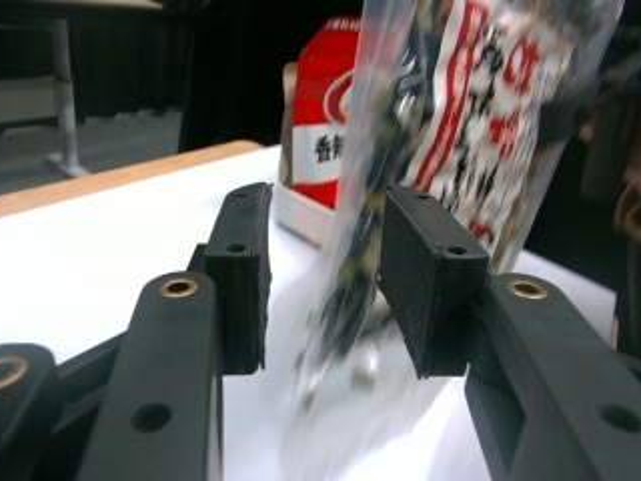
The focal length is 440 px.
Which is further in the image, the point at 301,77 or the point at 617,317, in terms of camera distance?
the point at 617,317

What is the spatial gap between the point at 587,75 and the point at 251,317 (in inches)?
8.81

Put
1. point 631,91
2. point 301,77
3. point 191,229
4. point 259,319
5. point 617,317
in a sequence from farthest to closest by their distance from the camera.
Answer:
point 617,317 > point 191,229 > point 301,77 > point 631,91 > point 259,319

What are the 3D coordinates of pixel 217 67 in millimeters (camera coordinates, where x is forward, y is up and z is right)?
(1400, 569, -340)

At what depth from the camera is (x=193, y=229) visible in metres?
0.443

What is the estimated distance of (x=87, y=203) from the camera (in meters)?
0.439

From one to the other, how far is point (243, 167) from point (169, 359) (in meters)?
0.571

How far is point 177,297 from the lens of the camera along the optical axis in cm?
7.3

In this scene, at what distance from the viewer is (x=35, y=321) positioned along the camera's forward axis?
0.295m

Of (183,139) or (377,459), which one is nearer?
(377,459)

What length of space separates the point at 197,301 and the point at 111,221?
39.7cm

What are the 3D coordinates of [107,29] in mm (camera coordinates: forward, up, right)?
(2016, 1018, -1028)

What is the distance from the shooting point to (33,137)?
198.3 cm

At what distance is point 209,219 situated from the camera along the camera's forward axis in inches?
18.46

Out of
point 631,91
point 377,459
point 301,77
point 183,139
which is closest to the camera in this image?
point 631,91

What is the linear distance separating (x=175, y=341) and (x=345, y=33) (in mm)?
381

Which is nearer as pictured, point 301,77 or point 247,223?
point 247,223

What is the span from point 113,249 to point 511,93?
341 millimetres

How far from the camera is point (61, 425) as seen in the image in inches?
2.33

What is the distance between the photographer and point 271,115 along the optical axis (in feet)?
4.566

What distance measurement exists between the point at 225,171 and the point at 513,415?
54.9 centimetres

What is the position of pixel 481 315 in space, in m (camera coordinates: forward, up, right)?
(0.078, -0.013, 0.028)

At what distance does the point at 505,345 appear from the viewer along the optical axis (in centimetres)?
6.8
